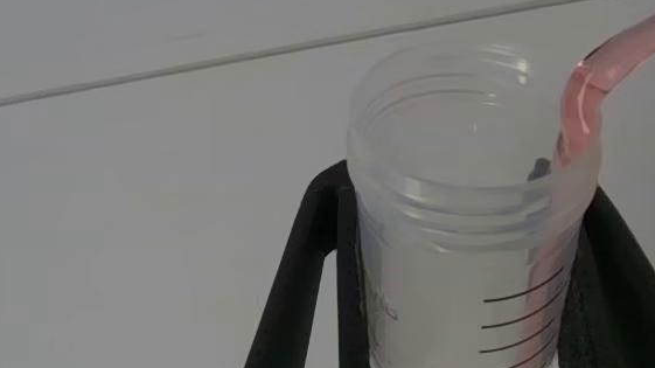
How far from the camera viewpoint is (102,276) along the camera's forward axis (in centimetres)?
38.9

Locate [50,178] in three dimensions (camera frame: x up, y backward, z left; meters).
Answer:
(0.003, -0.416, 0.146)

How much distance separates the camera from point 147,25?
43.6 cm

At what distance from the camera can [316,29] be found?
41.6 centimetres

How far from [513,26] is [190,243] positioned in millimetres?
202

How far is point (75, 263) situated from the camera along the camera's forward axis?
0.395m

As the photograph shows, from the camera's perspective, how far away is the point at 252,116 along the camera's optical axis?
406 millimetres

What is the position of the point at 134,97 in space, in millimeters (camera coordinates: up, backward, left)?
(47, -424, 103)

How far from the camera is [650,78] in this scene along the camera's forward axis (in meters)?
0.371

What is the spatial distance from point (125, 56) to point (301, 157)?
12.0 centimetres

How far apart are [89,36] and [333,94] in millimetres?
146

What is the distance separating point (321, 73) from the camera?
408 millimetres

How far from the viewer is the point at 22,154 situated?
0.424 metres

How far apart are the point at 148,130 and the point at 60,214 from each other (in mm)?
63

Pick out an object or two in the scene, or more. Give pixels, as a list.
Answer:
- graduated test tube [466,290]
